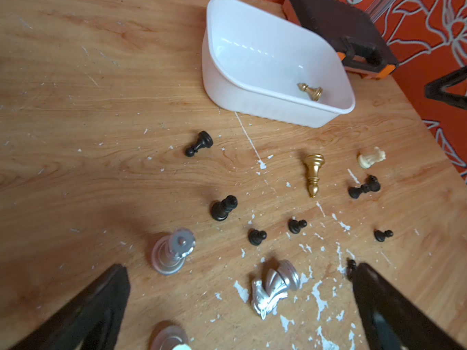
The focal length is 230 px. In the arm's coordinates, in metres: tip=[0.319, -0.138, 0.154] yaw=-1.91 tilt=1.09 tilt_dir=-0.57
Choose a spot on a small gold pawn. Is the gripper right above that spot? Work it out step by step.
Small gold pawn: at (314, 160)
Going straight down, the gripper lands at: (175, 289)
Offset right in the image ~ 0.168 m
Offset up in the image ~ 0.148 m
Image right, in the arm's axes = (cos(yaw), sin(yaw)) = (cos(-1.91), sin(-1.91)) = (-0.333, -0.943)
Image up, in the arm's axes = (-sin(yaw), cos(yaw)) = (0.943, -0.333)
Move = offset right * image right + offset up * image up = 0.168 * (-0.333, -0.943) + 0.148 * (0.943, -0.333) = (0.084, -0.208) m
Target = tip + move = (0.319, -0.138) + (0.084, -0.208) = (0.403, -0.346) m
Distance to move = sqrt(0.084**2 + (-0.208)**2) = 0.224 m
Lined up (within 0.02 m)? 0.224 >= 0.02, so no
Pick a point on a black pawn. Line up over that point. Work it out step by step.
Black pawn: at (223, 207)
Going straight down, the gripper lands at: (175, 289)
Offset right in the image ~ 0.034 m
Offset up in the image ~ 0.067 m
Image right, in the arm's axes = (cos(yaw), sin(yaw)) = (cos(-1.91), sin(-1.91)) = (-0.333, -0.943)
Image up, in the arm's axes = (-sin(yaw), cos(yaw)) = (0.943, -0.333)
Move = offset right * image right + offset up * image up = 0.034 * (-0.333, -0.943) + 0.067 * (0.943, -0.333) = (0.052, -0.054) m
Target = tip + move = (0.319, -0.138) + (0.052, -0.054) = (0.371, -0.192) m
Distance to move = sqrt(0.052**2 + (-0.054)**2) = 0.075 m
Already lined up (within 0.02 m)? 0.075 >= 0.02, so no
